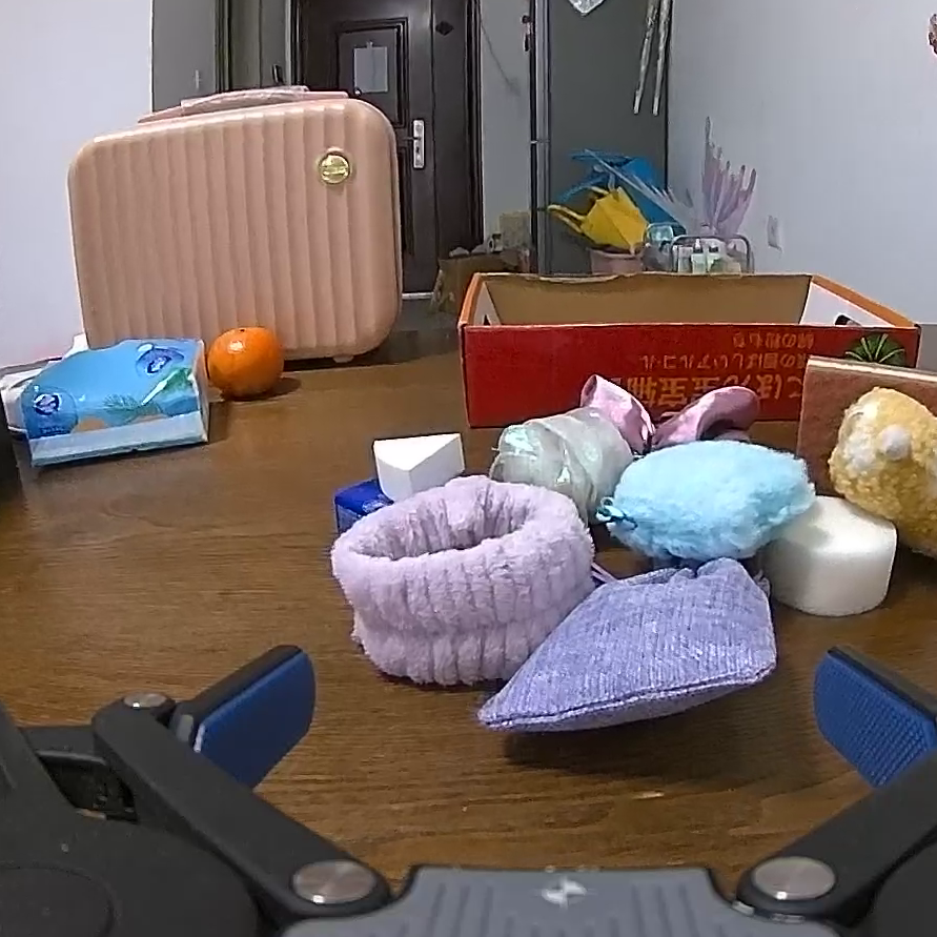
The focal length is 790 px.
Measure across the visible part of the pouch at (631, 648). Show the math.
Real size ≈ 8.5 cm
Edges: (516, 671), (772, 621)
Size in the image = √((772 - 516)² + (671 - 621)²) = 261 px
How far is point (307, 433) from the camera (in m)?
0.533
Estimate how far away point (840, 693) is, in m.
0.131
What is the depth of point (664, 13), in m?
2.887
